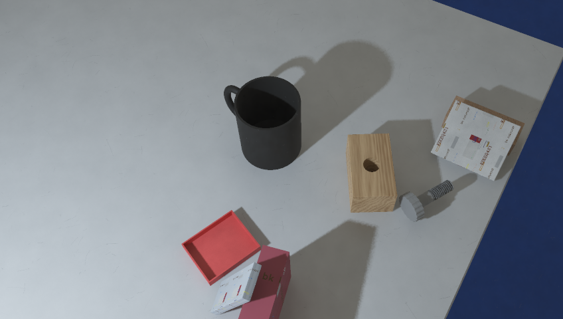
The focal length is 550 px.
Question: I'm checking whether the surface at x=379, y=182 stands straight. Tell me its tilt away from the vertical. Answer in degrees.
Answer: Approximately 90°.

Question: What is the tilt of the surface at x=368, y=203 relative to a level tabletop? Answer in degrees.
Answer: Approximately 90°.

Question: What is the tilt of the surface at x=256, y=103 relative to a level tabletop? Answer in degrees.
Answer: Approximately 90°.

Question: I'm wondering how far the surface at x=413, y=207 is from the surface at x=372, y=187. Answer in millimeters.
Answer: Approximately 57 mm.

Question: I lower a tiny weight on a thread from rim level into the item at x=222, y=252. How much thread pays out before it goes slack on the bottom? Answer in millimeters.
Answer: Approximately 11 mm.

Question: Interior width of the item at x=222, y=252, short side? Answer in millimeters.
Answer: Approximately 62 mm.

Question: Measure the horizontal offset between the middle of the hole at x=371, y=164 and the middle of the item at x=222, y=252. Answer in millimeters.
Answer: Approximately 217 mm.

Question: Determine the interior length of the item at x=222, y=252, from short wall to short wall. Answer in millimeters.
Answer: Approximately 75 mm.

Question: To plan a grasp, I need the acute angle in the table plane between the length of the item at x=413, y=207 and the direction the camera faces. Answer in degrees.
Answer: Approximately 64°.

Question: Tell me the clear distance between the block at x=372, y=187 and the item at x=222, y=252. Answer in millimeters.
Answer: Approximately 128 mm.

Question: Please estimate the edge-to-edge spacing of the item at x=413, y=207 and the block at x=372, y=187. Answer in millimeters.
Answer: Approximately 7 mm.

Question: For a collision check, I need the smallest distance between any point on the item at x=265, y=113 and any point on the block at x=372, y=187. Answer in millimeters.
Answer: Approximately 63 mm.

